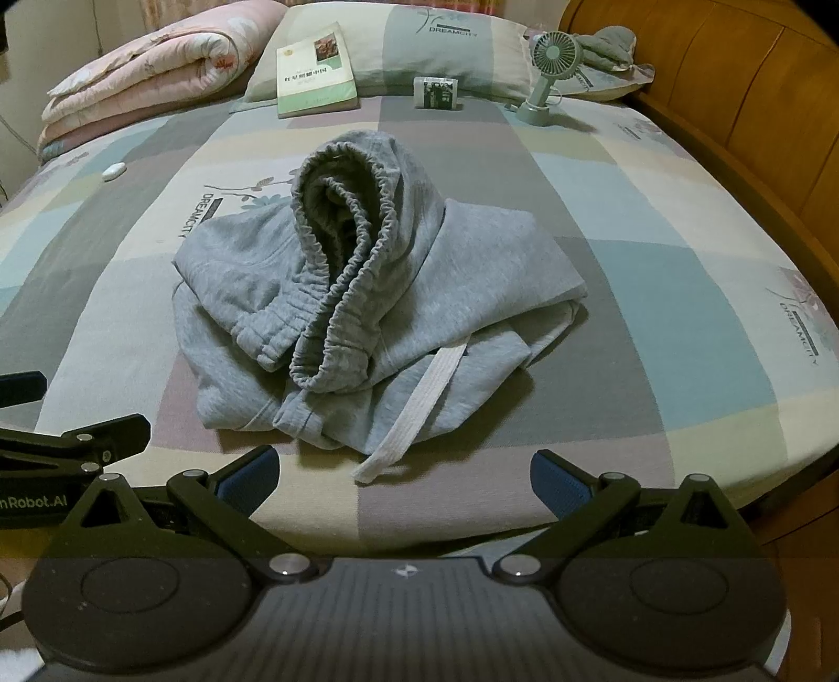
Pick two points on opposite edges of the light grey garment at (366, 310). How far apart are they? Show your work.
True size ≈ 17.5 cm
Edge pixels: (291, 195), (445, 432)
Size in pixels = √((445 - 291)² + (432 - 195)²) = 283 px
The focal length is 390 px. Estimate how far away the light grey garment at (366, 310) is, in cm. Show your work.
Depth = focal length × true size / size in pixels = 390 × 17.5 / 283 = 24.1 cm
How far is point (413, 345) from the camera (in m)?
0.251
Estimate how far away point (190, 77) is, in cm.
70.2
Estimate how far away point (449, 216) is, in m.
0.286
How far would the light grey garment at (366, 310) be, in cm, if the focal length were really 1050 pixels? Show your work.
Depth = focal length × true size / size in pixels = 1050 × 17.5 / 283 = 64.9 cm
